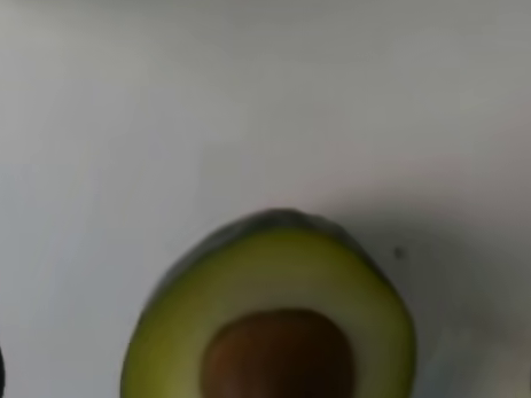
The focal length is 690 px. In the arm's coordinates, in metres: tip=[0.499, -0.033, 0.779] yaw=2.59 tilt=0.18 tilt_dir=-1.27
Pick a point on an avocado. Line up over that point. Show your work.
Avocado: at (267, 272)
Going straight down, the gripper lands at: (274, 252)
Gap right in the picture ~ -0.001 m
Gap up in the picture ~ -0.004 m
Picture right, in the arm's axes = (cos(yaw), sin(yaw)) = (cos(2.59), sin(2.59)) = (-0.852, 0.524)
Picture up, in the arm's axes = (-sin(yaw), cos(yaw)) = (-0.524, -0.852)
Move = gap right * picture right + gap up * picture up = -0.001 * (-0.852, 0.524) + (-0.004) * (-0.524, -0.852) = (0.003, 0.003) m
Goal = tip + move = (0.499, -0.033) + (0.003, 0.003) = (0.502, -0.030) m
Length of the move = sqrt(0.003**2 + 0.003**2) = 0.004 m
Lined up to begin with (within 0.02 m)? 0.004 < 0.02, so yes
